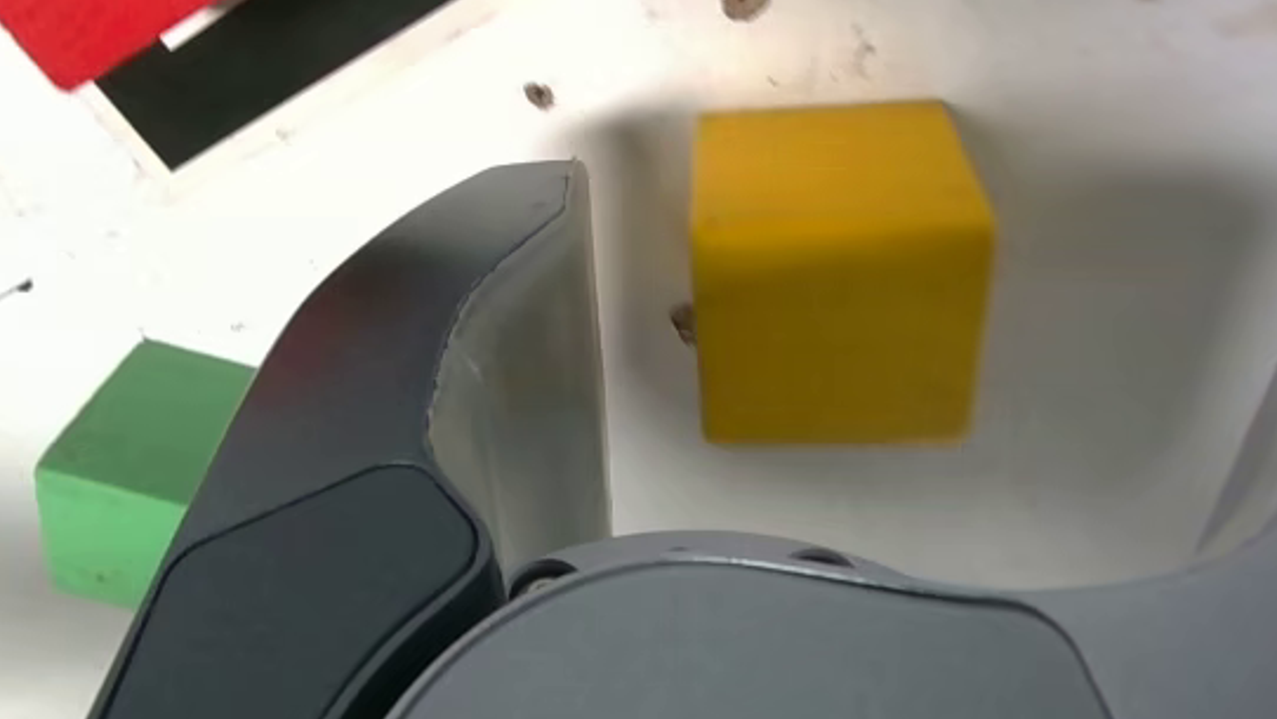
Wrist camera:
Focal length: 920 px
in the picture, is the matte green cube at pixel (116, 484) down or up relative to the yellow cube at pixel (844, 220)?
down
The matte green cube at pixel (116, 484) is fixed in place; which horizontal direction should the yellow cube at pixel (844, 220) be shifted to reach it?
left
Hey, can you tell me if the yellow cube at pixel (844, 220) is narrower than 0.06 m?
Yep.
